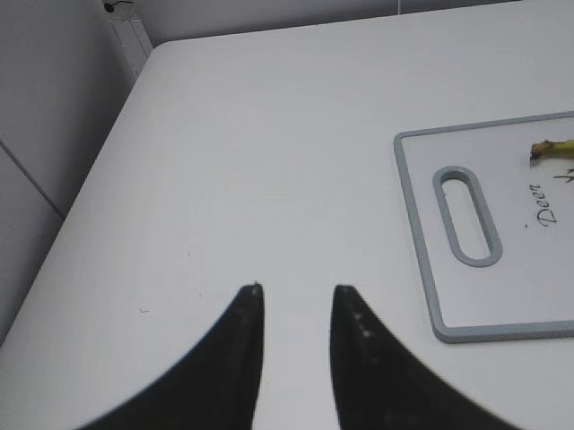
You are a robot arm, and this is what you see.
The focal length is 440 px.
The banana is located 0.383 meters from the end effector's fingertips.
